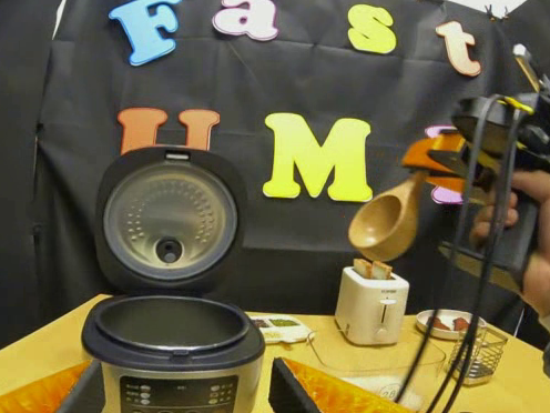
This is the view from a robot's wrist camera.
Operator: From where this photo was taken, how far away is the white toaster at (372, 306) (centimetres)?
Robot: Looks like 69.7 cm.
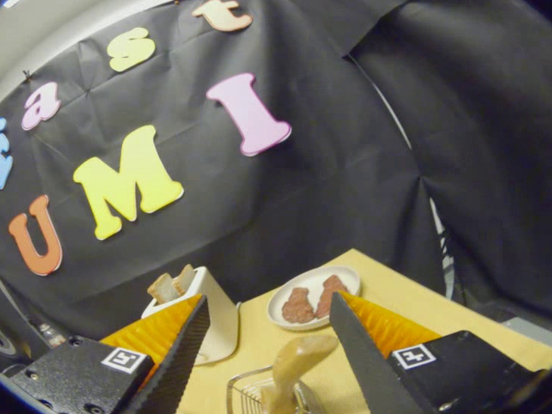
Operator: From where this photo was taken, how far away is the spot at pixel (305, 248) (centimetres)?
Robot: Looks like 71.4 cm.
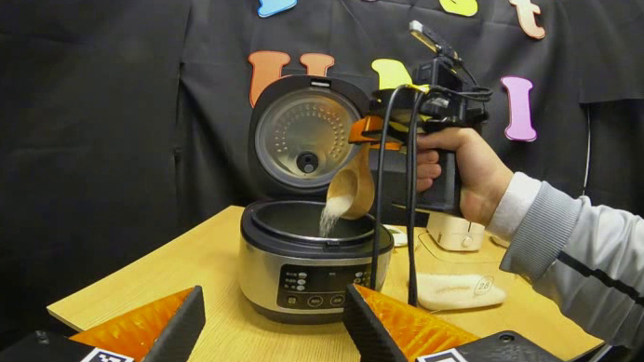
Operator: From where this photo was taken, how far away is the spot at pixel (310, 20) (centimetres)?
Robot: Looks like 97.0 cm.
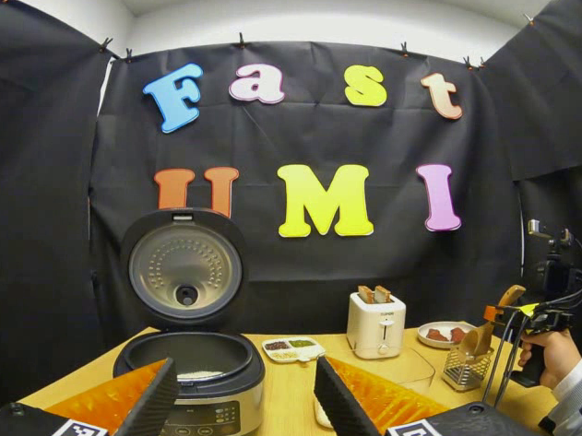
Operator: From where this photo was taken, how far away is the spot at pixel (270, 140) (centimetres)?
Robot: Looks like 104.4 cm.
